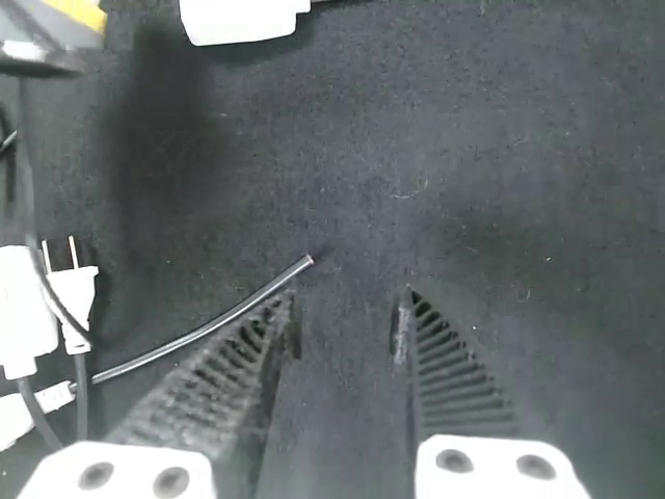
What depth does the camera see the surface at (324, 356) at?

roughly 0.21 meters

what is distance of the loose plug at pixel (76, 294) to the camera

roughly 0.20 meters

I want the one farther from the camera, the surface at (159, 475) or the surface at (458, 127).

the surface at (458, 127)

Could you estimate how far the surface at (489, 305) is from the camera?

roughly 0.20 meters

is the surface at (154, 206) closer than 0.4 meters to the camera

yes

